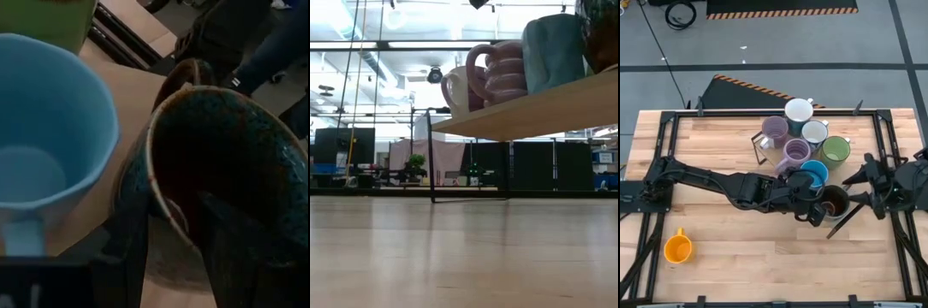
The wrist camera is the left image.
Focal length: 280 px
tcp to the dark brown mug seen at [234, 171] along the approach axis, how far Around 7.4 centimetres
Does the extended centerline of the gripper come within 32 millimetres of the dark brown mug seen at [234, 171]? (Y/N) N
